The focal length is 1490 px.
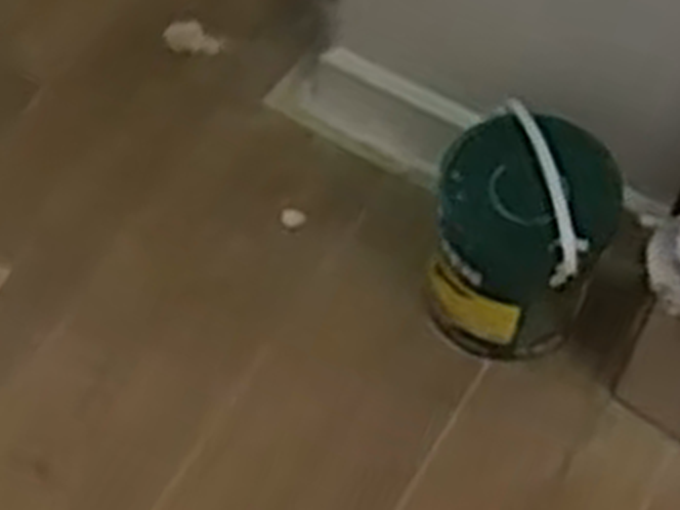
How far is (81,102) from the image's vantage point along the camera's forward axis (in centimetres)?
173.8

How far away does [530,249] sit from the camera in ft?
4.729

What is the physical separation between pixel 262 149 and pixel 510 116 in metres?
0.354

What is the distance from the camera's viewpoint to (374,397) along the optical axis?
1.583 m

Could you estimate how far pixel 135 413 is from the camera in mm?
1591

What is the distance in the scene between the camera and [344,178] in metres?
1.694

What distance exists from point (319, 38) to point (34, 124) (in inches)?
13.74

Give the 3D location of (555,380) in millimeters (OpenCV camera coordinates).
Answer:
(218, 127, 1555)

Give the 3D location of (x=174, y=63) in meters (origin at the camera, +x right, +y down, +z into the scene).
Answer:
(-0.196, -0.228, 1.762)

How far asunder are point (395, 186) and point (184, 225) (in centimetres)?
24.0

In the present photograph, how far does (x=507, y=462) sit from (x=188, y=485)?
0.329 metres

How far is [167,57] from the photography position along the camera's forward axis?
5.790 feet

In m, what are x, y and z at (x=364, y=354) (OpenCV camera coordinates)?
(0.025, 0.105, 1.598)

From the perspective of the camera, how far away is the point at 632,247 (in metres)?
1.592

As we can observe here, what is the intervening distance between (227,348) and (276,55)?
0.359m

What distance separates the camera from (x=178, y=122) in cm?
173.4

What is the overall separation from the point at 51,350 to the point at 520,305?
1.670 ft

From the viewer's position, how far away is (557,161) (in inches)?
56.89
